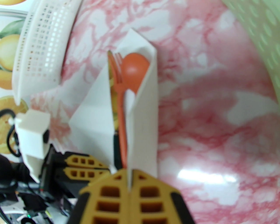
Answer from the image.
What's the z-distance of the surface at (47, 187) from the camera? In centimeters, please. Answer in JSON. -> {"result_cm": 13.3}
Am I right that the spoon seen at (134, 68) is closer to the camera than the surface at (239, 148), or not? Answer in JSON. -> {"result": false}
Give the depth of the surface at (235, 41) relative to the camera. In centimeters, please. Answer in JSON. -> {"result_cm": 9.7}
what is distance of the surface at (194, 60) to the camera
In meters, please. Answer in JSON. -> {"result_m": 0.126}
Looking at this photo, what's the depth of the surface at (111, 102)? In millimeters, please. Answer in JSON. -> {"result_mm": 192}
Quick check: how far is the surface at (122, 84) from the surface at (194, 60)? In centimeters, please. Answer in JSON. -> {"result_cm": 8.8}
